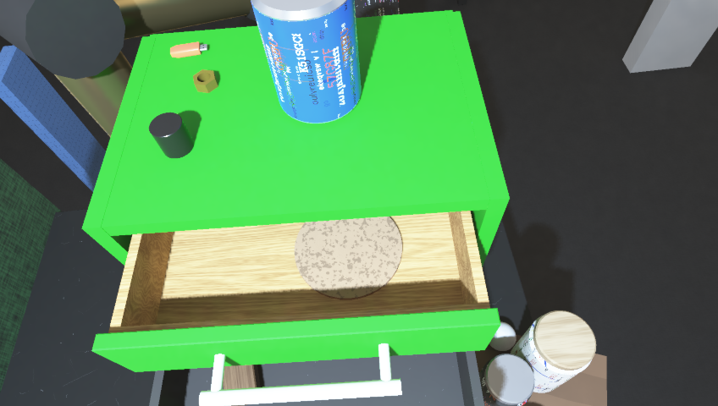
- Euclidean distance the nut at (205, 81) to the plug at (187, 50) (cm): 6
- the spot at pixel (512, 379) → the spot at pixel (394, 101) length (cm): 39
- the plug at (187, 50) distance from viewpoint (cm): 45
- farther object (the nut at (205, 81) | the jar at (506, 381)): jar
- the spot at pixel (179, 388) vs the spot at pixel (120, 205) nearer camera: spot at pixel (120, 205)
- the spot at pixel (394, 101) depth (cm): 41
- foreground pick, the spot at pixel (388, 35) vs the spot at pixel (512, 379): spot at pixel (388, 35)
